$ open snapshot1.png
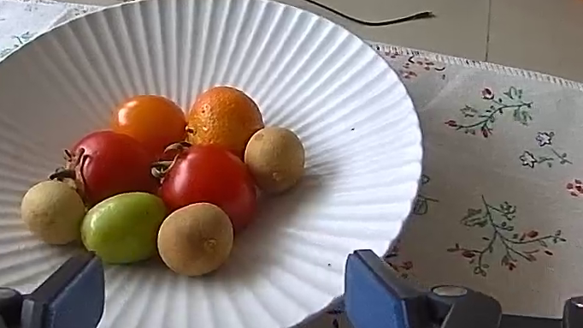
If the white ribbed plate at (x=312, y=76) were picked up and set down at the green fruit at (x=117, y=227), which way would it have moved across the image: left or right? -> Left
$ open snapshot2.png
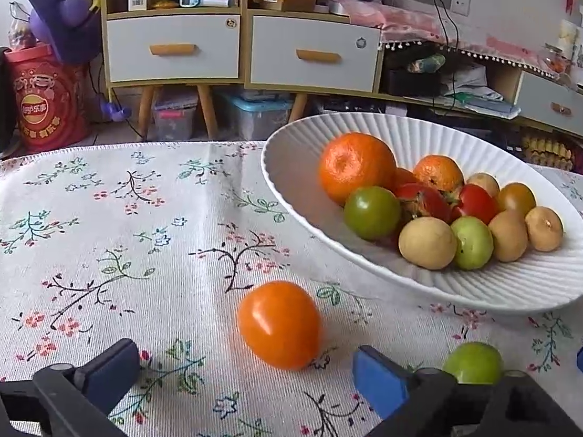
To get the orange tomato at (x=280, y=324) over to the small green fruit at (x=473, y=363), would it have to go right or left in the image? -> Right
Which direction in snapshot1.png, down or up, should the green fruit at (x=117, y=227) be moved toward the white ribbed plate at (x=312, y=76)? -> Up
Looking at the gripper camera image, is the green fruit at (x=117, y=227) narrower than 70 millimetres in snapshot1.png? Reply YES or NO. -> YES
